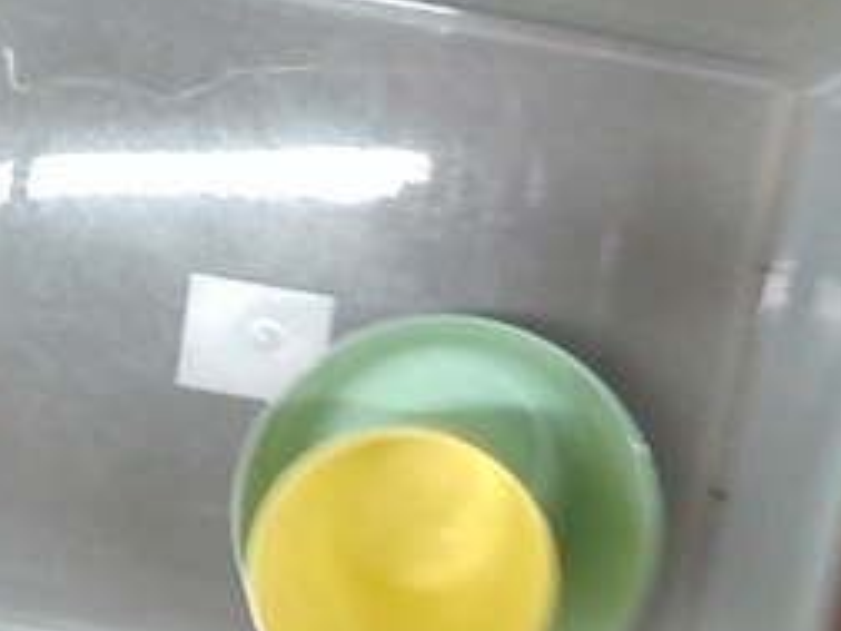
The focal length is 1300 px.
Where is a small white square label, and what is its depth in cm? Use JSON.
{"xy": [251, 335], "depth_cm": 40.7}
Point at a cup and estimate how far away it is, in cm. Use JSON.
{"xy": [445, 492], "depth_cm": 32.6}
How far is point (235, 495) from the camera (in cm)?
38.0
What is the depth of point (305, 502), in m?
0.324
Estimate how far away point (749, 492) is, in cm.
38.6
